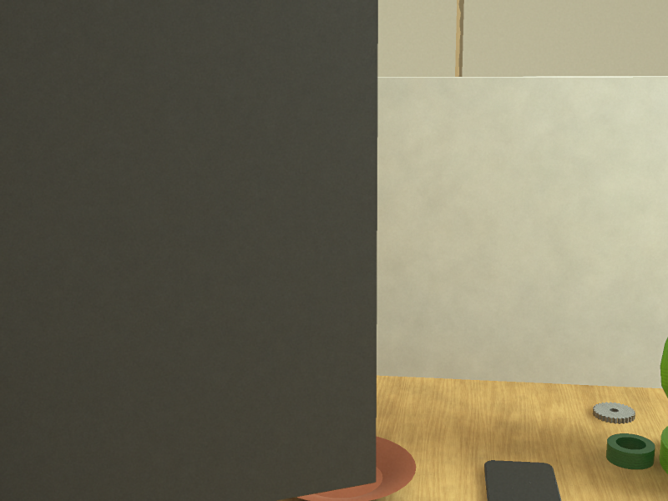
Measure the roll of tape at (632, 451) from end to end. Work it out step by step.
Actual size ~ 4.9 cm
Edges: (606, 449), (653, 453)
Apparent size = sqrt((653 - 606)**2 + (453 - 449)**2) = 47 px
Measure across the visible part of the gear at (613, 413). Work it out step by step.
Actual size ~ 5.1 cm
Edges: (593, 413), (635, 413)
Apparent size = 635 - 593 = 42 px
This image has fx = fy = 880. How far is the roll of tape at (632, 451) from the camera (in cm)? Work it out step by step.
Depth = focal length * actual size / apparent size = 880 * 4.9 / 47 = 91.7 cm
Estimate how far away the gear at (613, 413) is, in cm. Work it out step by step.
Depth = focal length * actual size / apparent size = 880 * 5.1 / 42 = 106.9 cm
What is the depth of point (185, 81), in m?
0.522
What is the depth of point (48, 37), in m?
0.492
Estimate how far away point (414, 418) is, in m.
1.089
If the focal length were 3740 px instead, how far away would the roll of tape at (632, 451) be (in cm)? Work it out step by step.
Depth = focal length * actual size / apparent size = 3740 * 4.9 / 47 = 389.9 cm
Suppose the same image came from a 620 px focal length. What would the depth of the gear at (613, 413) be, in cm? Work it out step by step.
Depth = focal length * actual size / apparent size = 620 * 5.1 / 42 = 75.3 cm
